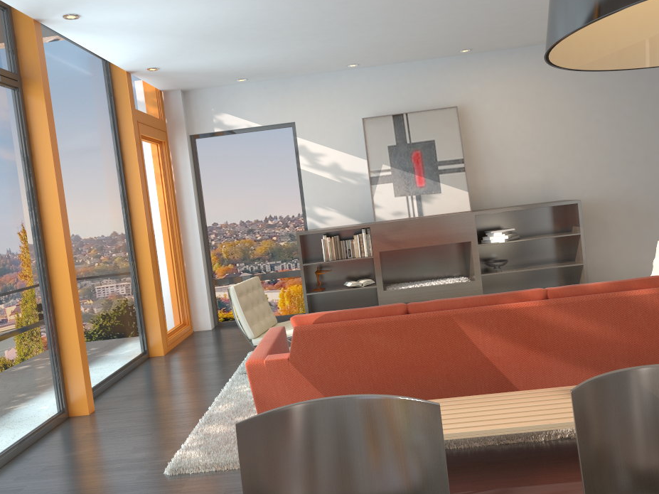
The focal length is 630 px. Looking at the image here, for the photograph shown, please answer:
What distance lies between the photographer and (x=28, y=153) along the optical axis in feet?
16.0

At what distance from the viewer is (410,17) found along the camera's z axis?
19.9 ft

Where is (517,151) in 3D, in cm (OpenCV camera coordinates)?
(240, -123, 808)

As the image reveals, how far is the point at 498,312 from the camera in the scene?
134 inches

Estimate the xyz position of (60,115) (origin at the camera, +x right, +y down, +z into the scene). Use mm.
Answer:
(-2387, -1168, 5571)

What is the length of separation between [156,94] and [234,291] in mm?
3576

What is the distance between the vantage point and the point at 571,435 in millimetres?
3534

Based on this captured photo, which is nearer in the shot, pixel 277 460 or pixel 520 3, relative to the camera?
pixel 277 460

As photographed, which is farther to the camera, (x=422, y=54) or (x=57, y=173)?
(x=422, y=54)

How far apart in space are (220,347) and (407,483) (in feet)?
18.9

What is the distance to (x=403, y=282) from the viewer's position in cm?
760

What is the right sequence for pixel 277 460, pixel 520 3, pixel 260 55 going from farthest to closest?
pixel 260 55 > pixel 520 3 > pixel 277 460

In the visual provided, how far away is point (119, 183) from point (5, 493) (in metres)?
3.80

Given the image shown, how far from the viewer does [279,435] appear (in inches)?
60.3

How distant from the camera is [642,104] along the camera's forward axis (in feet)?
26.2

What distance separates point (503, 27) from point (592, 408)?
620cm

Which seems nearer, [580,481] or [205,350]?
[580,481]

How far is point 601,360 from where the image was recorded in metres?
3.45

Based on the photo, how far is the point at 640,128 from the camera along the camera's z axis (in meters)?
8.00

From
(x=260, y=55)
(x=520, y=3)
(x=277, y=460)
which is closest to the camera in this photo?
(x=277, y=460)

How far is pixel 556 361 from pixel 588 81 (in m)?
5.66

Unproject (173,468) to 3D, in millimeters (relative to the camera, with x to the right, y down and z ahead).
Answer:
(-915, 1297, 3693)

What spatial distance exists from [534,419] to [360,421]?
5.41 feet
